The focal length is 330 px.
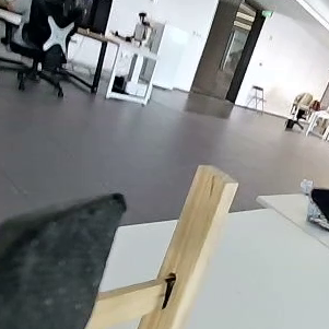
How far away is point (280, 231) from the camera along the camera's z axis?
68.0 centimetres

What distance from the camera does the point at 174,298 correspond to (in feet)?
0.82

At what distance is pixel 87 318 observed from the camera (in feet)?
0.28

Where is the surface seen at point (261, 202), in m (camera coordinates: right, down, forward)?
(0.243, 0.096, 0.804)

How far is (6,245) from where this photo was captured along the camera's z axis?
0.216 feet

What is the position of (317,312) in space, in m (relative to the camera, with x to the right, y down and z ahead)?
(0.233, 0.230, 0.463)

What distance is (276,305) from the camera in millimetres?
453

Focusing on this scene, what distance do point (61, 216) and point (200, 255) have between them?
0.17m

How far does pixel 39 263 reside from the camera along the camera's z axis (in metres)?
0.07

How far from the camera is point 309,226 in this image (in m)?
0.74

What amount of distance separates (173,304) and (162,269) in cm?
2.7

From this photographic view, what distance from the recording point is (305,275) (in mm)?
551

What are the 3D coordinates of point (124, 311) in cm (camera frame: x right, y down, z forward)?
(-2.7, 10.0, 23.3)

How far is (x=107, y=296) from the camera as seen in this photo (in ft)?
0.74
